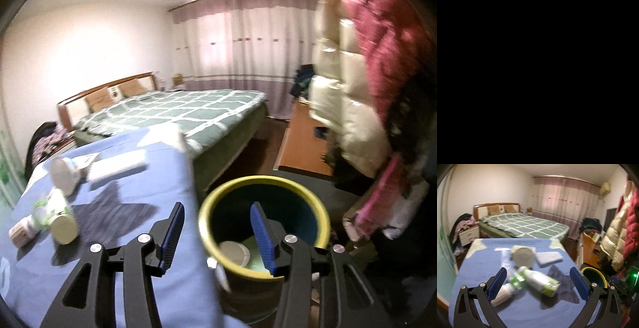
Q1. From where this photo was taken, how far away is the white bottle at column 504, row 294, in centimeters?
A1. approx. 17.7 centimetres

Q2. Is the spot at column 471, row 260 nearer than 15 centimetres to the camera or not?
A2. no

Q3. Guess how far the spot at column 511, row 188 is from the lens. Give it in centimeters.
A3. approx. 221.8 centimetres

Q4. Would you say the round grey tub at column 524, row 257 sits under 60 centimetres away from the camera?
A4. yes

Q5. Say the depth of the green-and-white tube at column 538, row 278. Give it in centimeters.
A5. approx. 23.7 centimetres

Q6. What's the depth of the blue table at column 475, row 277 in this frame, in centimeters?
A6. approx. 22.5 centimetres

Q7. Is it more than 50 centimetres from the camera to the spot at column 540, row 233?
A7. yes

